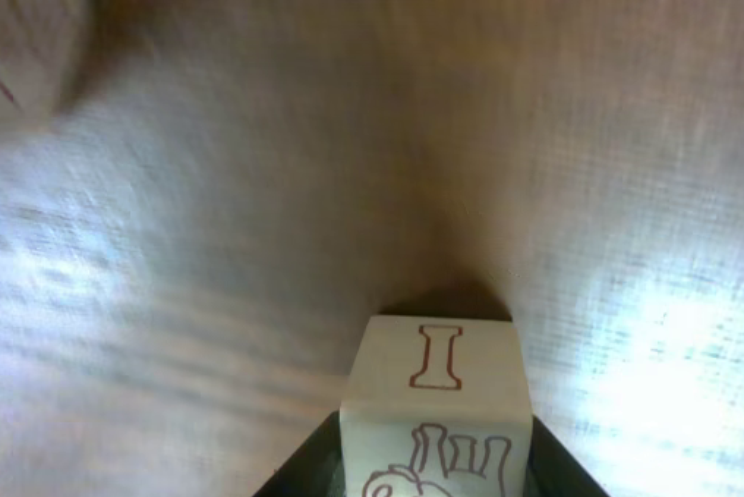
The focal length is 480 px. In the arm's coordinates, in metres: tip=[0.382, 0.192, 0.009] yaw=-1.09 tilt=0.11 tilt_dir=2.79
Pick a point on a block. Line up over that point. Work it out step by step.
Block: at (437, 409)
Spot straight below the gripper: (429, 436)
Error right in the picture ≈ 0.003 m
Error up in the picture ≈ 0.019 m
Picture right, in the arm's axes = (cos(yaw), sin(yaw)) = (cos(-1.09), sin(-1.09)) = (0.462, -0.887)
Picture up, in the arm's axes = (-sin(yaw), cos(yaw)) = (0.887, 0.462)
Move = error right × picture right + error up × picture up = 0.003 × (0.462, -0.887) + 0.019 × (0.887, 0.462) = (0.018, 0.006) m
New position = tip + move = (0.382, 0.192) + (0.018, 0.006) = (0.400, 0.198) m
Length of the move = √(0.018² + 0.006²) = 0.019 m
Lined up before the move (within 0.02 m)? 0.019 < 0.02, so yes
